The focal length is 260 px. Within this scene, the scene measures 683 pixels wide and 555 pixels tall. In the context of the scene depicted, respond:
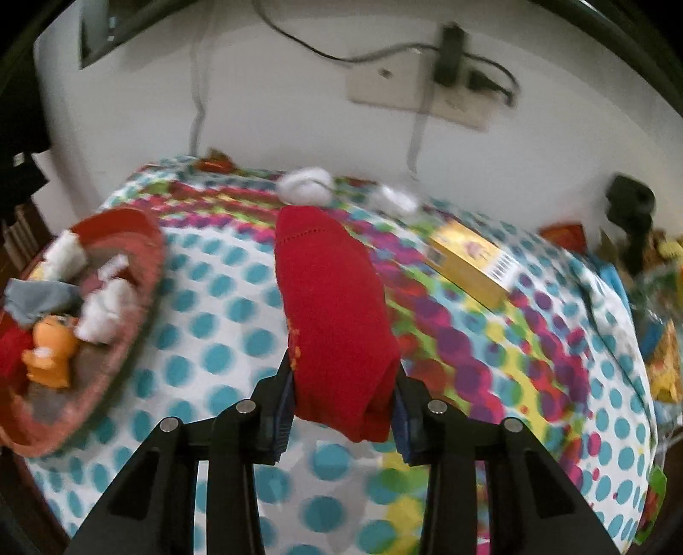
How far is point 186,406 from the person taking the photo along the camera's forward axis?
0.140 meters

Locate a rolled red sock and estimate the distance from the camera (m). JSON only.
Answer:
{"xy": [333, 308], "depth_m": 0.092}

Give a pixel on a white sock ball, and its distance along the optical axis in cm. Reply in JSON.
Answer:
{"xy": [305, 186], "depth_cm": 25.8}

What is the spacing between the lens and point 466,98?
211 mm

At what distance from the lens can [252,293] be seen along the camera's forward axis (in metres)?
0.207

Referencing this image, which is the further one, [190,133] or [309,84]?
[190,133]

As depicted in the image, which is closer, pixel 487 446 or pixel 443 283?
pixel 487 446

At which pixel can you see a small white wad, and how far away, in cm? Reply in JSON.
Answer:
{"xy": [395, 199], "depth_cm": 26.2}

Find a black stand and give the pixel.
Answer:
(632,214)

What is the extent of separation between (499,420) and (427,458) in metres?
0.122

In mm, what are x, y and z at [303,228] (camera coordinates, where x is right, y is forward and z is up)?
(-17, 115, 27)

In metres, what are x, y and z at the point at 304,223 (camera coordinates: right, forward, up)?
(-0.017, 0.117, 0.030)

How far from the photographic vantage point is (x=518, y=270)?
0.648 feet

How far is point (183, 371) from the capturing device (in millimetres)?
157

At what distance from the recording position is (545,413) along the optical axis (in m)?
0.139

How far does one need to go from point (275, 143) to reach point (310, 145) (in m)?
0.057

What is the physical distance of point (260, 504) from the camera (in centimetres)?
10.6

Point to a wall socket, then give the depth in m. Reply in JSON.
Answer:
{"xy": [419, 91], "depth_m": 0.225}

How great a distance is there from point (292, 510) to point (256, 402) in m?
0.091

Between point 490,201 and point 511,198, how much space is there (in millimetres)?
31

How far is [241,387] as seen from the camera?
155 mm

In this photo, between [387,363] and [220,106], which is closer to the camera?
[387,363]
